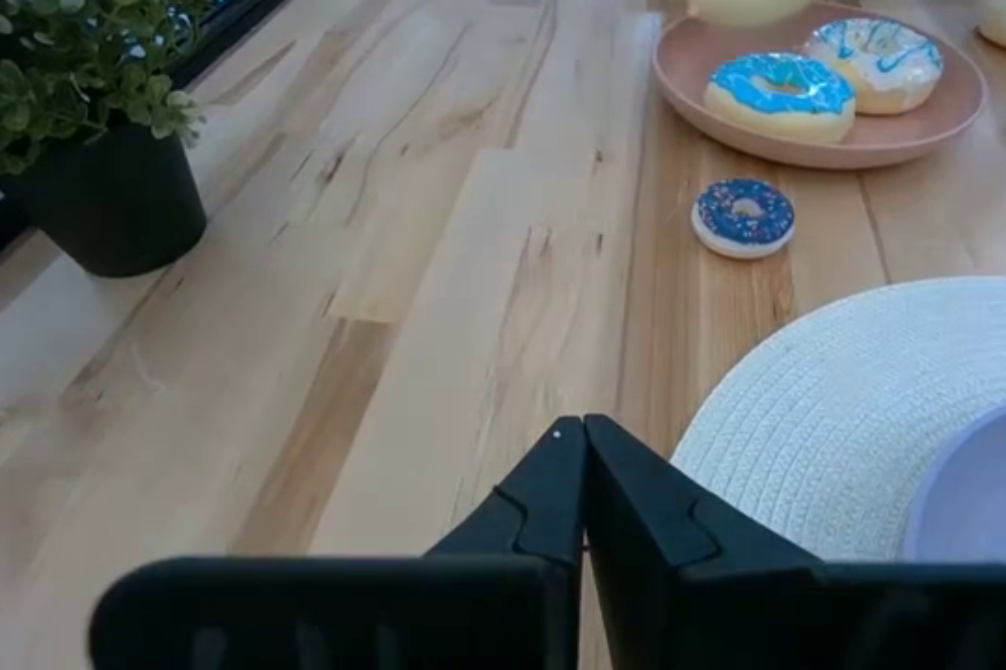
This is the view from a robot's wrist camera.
Query: If arms enter from the left and right edges of the photo and the nearer arm always does the grasp, should the right arm take the tiny teal-blue sprinkled donut at (x=785, y=71)?
Result: yes
Query: If a level laser beam moves downward across the image from its top, which of the tiny teal-blue sprinkled donut at (x=785, y=71) or the tiny blue sprinkled donut at (x=744, y=220) does it cross first?
Result: the tiny teal-blue sprinkled donut
Query: The tiny white donut at (x=885, y=56) sits toward which compass direction, east or west, if this photo was taken with the camera level and looking north?
Result: east
Query: Imagine arms parked at each side of the frame. Which arm, left or right, would need to stretch less to reach the tiny white donut at (x=885, y=56)?
Result: right
